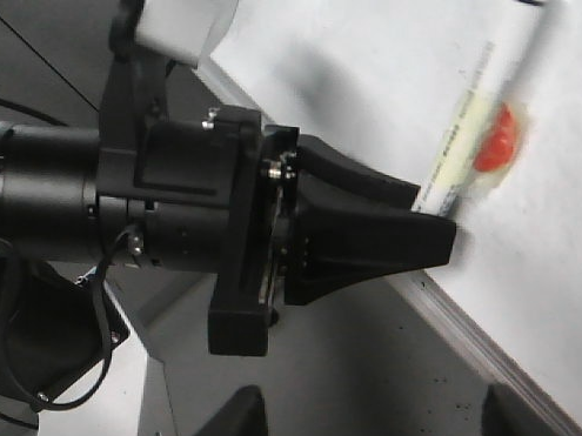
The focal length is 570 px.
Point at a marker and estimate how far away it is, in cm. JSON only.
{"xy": [504, 52], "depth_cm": 20.2}
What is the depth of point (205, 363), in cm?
140.8
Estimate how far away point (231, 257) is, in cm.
19.1
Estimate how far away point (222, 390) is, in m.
1.367
